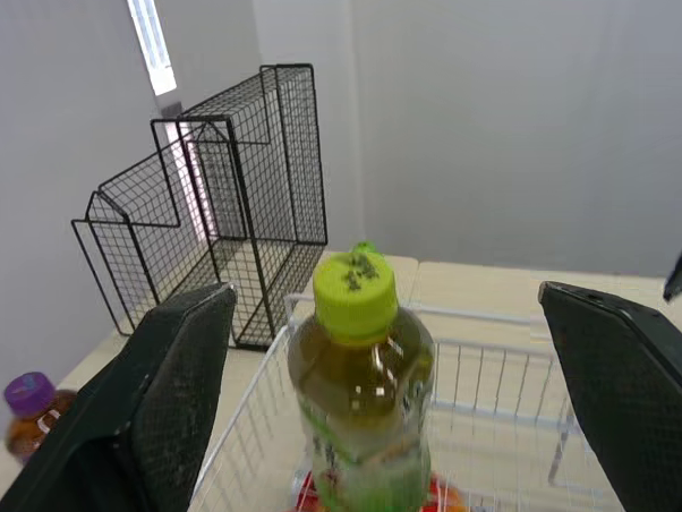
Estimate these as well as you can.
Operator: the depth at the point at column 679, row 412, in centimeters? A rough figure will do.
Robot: 6 centimeters
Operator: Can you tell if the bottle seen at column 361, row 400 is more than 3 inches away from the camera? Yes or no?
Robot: yes
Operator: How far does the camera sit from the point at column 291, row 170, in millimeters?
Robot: 763 millimeters
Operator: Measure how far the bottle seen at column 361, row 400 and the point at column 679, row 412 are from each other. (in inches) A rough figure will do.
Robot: 5 inches
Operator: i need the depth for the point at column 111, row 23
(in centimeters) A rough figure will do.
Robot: 75 centimeters
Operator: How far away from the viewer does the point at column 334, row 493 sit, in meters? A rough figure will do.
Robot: 0.20 meters
